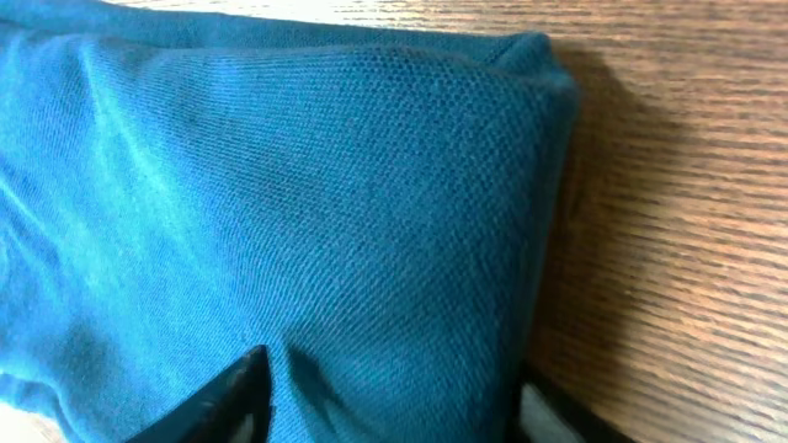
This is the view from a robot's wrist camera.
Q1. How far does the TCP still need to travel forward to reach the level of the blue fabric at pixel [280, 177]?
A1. 1.4 centimetres

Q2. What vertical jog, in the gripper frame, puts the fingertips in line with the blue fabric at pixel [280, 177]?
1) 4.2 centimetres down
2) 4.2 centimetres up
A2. 2

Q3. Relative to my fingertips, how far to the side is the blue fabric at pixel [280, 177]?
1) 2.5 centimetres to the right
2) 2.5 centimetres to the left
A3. 2

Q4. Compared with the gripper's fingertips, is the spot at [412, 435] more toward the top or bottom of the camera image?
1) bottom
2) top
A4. 1

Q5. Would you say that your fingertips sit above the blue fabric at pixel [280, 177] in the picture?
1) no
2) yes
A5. 1

